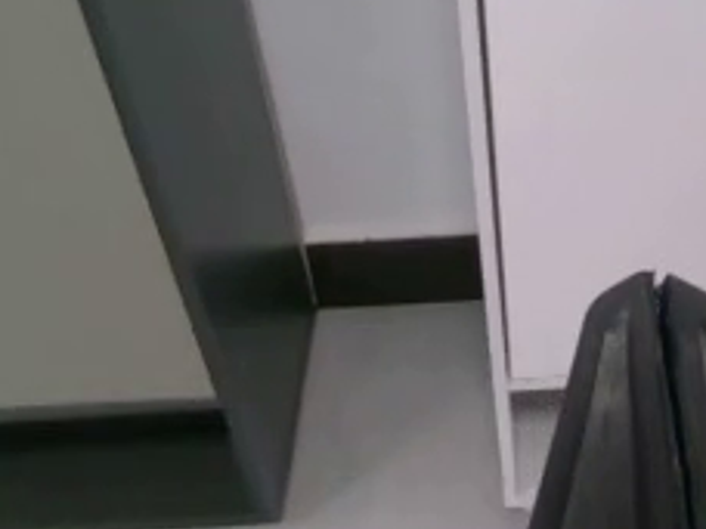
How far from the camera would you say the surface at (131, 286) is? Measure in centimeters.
62.0 centimeters
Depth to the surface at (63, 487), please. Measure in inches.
30.2 inches
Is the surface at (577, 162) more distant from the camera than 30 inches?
no
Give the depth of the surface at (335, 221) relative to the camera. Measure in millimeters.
892 millimeters
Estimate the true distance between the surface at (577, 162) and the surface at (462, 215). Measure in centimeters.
33.0 centimeters
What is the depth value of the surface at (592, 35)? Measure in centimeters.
49.8 centimeters
